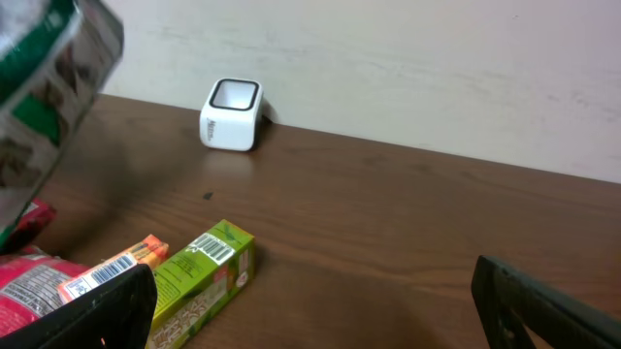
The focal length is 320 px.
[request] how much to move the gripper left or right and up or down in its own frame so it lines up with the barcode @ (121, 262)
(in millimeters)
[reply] In the gripper's frame, pointing the fingers straight at the barcode @ (121, 262) calls for a shift of 136mm left and 83mm down.
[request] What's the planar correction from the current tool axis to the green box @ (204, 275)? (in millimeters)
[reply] It's 75mm left and 90mm down in the gripper's frame.
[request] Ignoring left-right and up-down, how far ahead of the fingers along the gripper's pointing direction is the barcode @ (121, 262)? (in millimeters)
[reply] Looks like 108mm.
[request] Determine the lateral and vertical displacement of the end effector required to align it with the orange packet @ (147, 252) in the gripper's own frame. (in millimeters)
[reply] You'd move 124mm left and 85mm down.
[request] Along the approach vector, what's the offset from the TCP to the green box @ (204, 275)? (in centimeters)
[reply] Something like 10.3cm.
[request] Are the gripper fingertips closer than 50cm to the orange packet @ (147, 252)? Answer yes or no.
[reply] Yes
